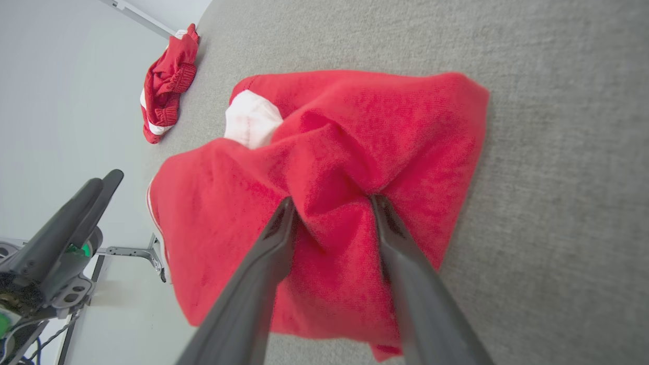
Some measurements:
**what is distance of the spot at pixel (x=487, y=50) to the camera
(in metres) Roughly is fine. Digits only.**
0.10

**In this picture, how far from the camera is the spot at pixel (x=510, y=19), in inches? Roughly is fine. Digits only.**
4

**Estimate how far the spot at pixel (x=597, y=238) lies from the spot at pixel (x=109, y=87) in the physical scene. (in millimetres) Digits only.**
1355

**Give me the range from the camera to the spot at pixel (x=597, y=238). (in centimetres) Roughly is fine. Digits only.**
7

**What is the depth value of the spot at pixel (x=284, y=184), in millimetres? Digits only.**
112

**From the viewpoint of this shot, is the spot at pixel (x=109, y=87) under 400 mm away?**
no

